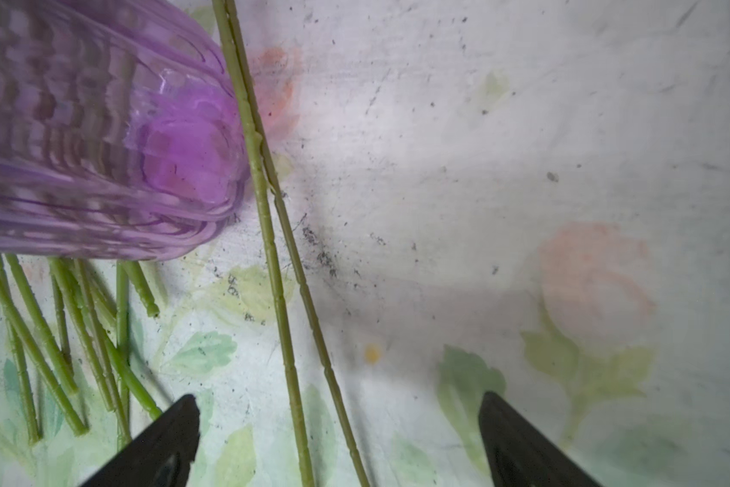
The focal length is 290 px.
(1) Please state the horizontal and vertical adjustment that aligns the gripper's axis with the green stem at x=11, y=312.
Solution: left 24.3 cm, then down 5.1 cm
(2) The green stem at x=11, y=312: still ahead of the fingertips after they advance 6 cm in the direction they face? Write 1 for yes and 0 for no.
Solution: 1
